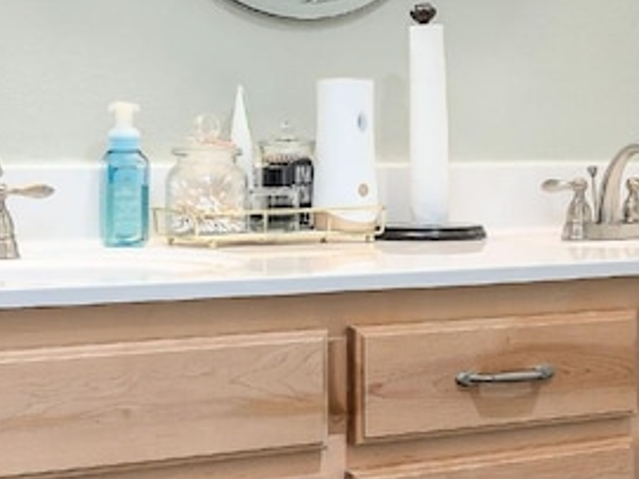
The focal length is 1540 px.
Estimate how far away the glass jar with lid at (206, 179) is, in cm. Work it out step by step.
Edge pixels: (207, 117), (206, 238)
Real size: about 15.1 cm
Apparent size = sqrt((207 - 206)^2 + (238 - 117)^2) = 121 px
Depth = focal length * real size / apparent size = 1540 * 15.1 / 121 = 192.2 cm
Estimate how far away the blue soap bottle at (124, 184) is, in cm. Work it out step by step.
Edge pixels: (125, 102), (124, 248)
Real size: about 17.8 cm
Apparent size = sqrt((125 - 124)^2 + (248 - 102)^2) = 146 px
Depth = focal length * real size / apparent size = 1540 * 17.8 / 146 = 187.8 cm
